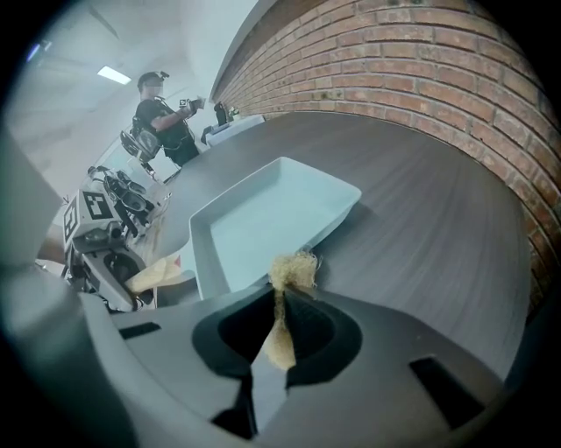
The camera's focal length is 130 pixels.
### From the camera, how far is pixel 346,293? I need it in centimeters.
10.9 cm.

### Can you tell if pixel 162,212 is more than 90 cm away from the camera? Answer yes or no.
Yes.

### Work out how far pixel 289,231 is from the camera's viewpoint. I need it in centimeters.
17.2 cm.

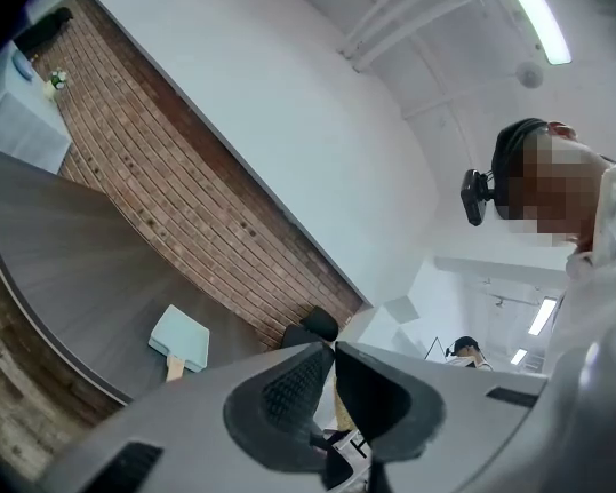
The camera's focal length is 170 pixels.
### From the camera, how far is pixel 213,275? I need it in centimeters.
91.2 cm.

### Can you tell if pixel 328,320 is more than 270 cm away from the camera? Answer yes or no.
No.

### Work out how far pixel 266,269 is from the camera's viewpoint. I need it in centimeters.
105.1 cm.

